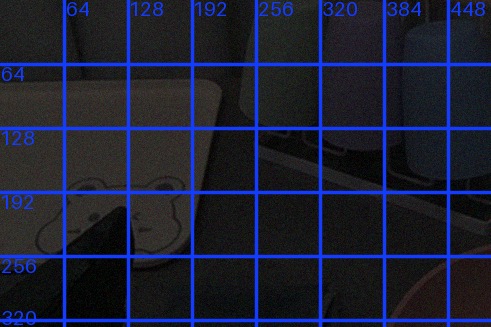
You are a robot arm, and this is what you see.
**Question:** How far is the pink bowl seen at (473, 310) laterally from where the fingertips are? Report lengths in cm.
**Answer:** My estimate is 7.8 cm to the right.

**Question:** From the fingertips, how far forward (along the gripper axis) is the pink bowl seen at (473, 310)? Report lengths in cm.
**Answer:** About 15.9 cm.

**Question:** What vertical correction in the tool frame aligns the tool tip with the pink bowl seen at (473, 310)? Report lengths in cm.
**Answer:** Estimate: 21.3 cm down.

